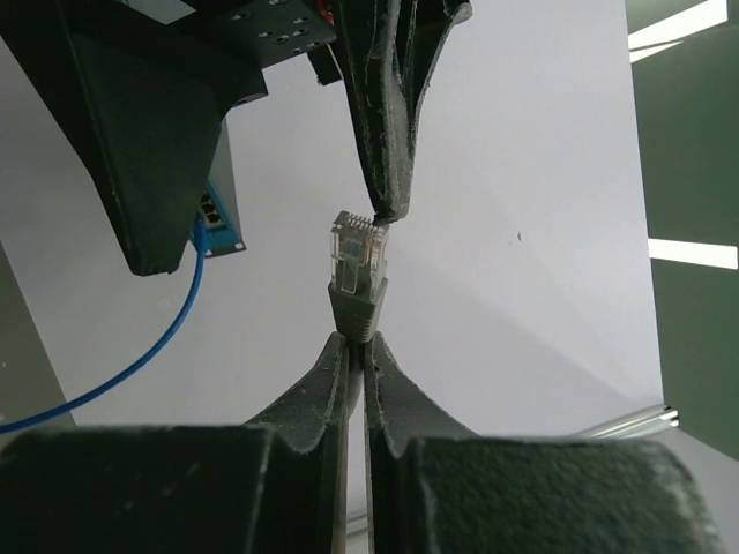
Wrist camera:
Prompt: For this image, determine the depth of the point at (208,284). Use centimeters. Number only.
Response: 64.2

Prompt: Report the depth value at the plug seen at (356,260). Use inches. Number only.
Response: 4.3

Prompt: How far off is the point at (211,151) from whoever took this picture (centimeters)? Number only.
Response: 15.5

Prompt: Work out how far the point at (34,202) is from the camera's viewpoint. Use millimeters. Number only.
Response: 584

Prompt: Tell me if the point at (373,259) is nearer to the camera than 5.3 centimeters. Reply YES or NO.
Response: NO

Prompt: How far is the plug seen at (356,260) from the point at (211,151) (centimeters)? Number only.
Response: 7.9

